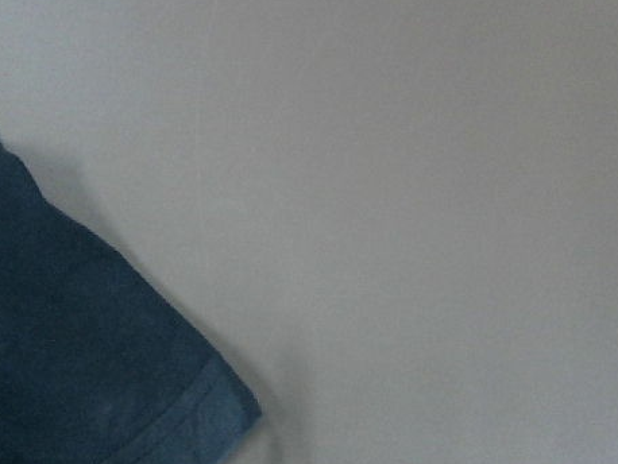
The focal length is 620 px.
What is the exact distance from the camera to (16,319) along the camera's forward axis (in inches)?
8.62

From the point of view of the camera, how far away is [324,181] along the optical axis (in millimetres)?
251

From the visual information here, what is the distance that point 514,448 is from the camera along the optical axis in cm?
23.0

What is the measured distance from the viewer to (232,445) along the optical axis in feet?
0.699

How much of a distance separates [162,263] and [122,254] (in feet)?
0.053

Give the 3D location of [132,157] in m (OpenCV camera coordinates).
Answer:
(-0.070, -0.030, 0.246)

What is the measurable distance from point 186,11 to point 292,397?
0.165m

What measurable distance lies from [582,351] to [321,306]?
10.0cm

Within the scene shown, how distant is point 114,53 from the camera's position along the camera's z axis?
0.257 m

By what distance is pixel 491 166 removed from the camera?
0.258 metres

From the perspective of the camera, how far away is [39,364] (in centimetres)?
21.6

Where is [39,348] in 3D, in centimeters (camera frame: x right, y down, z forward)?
(-9.7, 4.2, 21.7)

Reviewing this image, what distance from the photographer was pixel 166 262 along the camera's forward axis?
0.236 meters

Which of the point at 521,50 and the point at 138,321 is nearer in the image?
the point at 138,321

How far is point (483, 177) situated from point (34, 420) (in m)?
0.193

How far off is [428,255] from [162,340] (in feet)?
0.350

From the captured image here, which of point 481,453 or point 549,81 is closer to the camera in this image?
point 481,453

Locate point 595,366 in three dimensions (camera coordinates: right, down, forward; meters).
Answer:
(0.108, 0.051, 0.240)

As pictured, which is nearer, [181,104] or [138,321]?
[138,321]

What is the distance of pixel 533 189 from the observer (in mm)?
257

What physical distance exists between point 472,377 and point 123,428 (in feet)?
0.423
